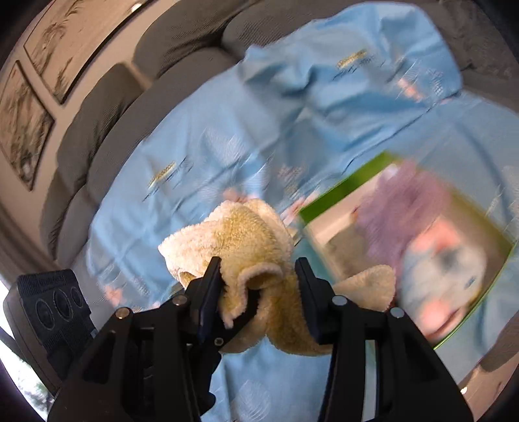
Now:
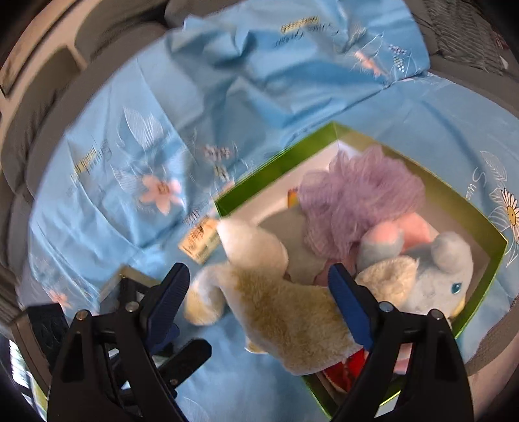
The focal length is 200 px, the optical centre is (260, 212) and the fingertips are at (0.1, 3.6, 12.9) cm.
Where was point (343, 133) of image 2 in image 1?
[393, 159]
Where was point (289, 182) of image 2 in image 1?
[351, 201]
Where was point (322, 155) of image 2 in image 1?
[377, 179]
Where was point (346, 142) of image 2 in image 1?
[396, 167]
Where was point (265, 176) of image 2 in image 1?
[333, 197]
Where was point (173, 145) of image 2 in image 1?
[252, 164]
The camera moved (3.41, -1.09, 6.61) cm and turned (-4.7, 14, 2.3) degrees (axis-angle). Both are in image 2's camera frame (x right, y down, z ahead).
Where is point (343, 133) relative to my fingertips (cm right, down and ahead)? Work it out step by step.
Same point in image 1: (393, 159)
Lens distortion: too large to triangulate
Depth by eye: about 24.0 cm
Right of the camera: about 11.3 cm
Down from the camera: about -10.7 cm
From the fingertips = (right, down, depth) - fingertips = (11.3, -10.7, 24.0) - (0.1, 3.6, 12.9) = (11.2, -14.3, 11.1) cm
Would the fingertips close on that exact spot? no
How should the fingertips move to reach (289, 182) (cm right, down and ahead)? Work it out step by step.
Same point in image 1: (351, 201)
Lens distortion: small
Without the rotation = (351, 201) rotated by (4.7, -14, -2.3) degrees = (297, 183)
Shift in x = 297 - 289 = 8 px, too small to triangulate
Depth by eye: about 27.4 cm
Right of the camera = (x - centre x) * depth / focal length = (289 - 260) * 27.4 / 200 = 4.0 cm
Down from the camera = (y - centre y) * depth / focal length = (182 - 212) * 27.4 / 200 = -4.1 cm
From the fingertips = (right, down, depth) - fingertips = (4.0, -4.1, 27.4) - (0.1, 3.6, 12.9) = (3.9, -7.7, 14.5) cm
Would the fingertips close on that exact spot? no
